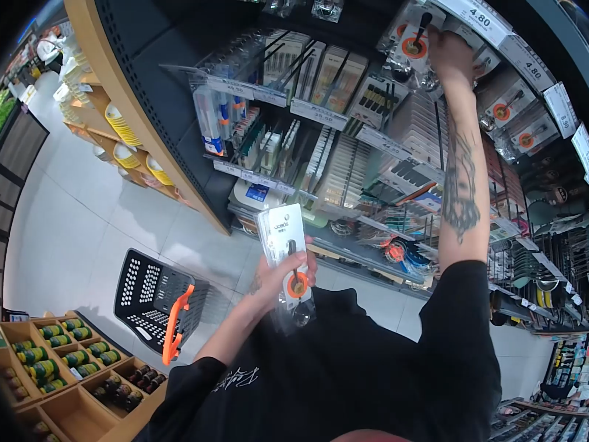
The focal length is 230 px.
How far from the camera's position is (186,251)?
1.474 meters

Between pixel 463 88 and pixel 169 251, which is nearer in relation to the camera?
pixel 463 88

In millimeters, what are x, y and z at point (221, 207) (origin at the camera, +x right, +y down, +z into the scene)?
(-374, -69, 1130)

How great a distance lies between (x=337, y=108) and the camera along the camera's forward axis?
0.679 metres

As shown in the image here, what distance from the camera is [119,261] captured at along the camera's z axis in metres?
1.399

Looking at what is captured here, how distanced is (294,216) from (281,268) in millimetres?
83

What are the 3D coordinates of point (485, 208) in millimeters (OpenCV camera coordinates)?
(257, -20, 227)

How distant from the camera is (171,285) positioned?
133.1cm

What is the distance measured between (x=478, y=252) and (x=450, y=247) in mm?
45

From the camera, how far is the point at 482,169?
223mm

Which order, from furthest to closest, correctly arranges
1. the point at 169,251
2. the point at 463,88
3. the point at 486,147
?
the point at 169,251 → the point at 486,147 → the point at 463,88

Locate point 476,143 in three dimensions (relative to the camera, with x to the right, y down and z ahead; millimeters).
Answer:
(237, -107, 217)

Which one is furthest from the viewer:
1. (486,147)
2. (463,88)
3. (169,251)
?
(169,251)

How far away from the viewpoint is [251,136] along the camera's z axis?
2.534 ft

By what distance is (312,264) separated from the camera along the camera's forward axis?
370mm

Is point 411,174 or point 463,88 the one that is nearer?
point 463,88

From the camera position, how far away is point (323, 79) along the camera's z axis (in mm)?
569

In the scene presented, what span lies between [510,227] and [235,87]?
677mm

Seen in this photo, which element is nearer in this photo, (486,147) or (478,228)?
(478,228)

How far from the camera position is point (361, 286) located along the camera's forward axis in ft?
5.018

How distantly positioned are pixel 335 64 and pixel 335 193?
0.431m

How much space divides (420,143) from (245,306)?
1.586ft

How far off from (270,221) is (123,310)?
1.138m
